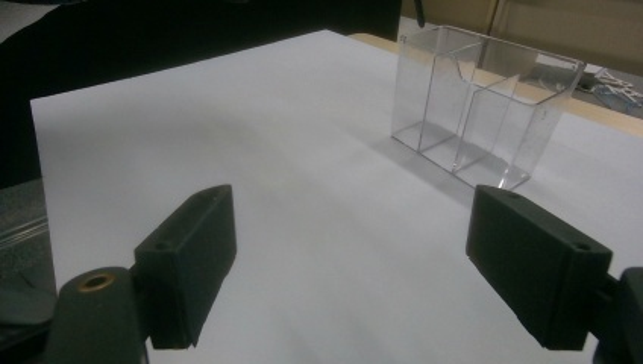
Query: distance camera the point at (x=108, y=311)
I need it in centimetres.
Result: The point at (x=108, y=311) sits about 5cm away.
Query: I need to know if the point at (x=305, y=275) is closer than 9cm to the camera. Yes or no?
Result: No.
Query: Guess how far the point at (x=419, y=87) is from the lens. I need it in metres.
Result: Approximately 0.29m.
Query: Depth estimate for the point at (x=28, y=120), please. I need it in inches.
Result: It's 42in away.
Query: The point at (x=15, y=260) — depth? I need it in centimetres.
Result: Somewhere near 116cm.
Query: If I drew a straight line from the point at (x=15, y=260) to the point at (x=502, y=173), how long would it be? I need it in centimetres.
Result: 155cm
